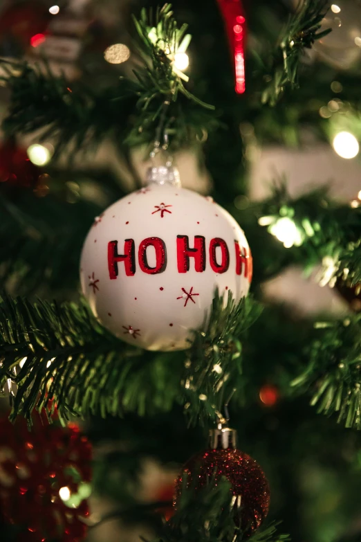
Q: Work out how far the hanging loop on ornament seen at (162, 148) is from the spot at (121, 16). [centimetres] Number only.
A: 16.3
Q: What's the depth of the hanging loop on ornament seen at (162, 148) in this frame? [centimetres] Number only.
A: 39.2
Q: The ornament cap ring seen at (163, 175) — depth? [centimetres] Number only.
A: 38.3
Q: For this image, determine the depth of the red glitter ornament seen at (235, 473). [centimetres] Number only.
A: 33.5
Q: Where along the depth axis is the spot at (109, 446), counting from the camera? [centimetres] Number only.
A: 48.0
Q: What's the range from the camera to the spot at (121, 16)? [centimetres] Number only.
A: 51.1
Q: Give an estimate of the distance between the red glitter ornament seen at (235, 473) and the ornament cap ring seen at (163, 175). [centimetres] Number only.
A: 15.0
